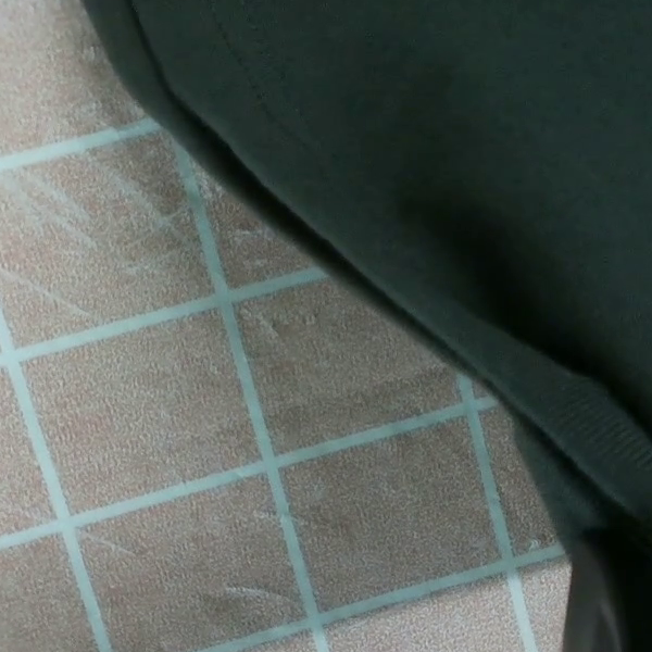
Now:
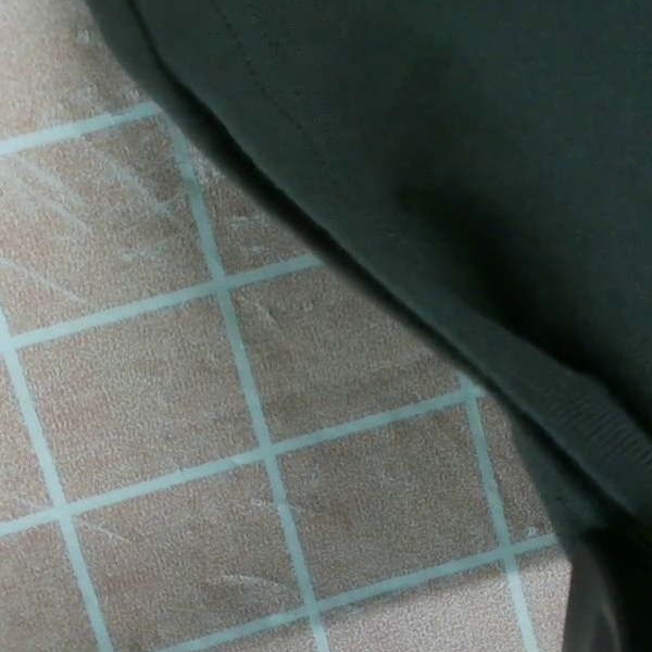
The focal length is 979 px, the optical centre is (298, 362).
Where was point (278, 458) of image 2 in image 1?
[281, 470]
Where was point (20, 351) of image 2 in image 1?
[23, 364]
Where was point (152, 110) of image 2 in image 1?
[155, 126]
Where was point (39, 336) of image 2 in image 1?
[43, 349]
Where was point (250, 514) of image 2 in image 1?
[253, 526]
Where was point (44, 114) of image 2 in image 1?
[49, 129]
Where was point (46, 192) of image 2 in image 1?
[50, 207]
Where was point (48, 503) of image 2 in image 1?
[51, 515]
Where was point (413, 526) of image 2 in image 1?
[415, 538]
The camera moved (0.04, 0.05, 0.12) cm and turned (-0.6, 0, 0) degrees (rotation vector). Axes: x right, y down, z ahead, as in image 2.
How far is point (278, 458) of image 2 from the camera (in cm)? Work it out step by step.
Same point in image 1: (281, 470)
Lens distortion: small
Corrected for the turn = (281, 470) rotated by (0.6, 0, 0) degrees = (281, 460)
Shift in x = 281 - 278 = 3 px, too small to triangulate
Estimated depth: about 22.7 cm
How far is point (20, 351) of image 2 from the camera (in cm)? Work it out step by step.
Same point in image 1: (23, 364)
Lens distortion: small
Corrected for the turn = (23, 364) rotated by (0.6, 0, 0) degrees = (23, 354)
Shift in x = 23 - 20 = 3 px, too small to triangulate
Estimated depth: about 21.7 cm
